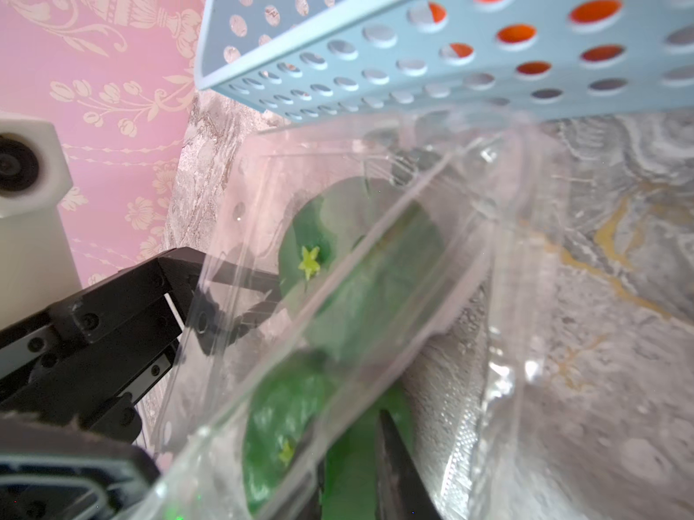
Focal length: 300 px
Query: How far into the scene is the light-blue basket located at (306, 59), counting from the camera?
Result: 122 mm
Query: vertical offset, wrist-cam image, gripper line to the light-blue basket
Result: up by 102 mm
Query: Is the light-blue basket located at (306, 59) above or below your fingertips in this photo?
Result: above
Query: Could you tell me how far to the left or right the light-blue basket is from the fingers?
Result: left by 17 mm
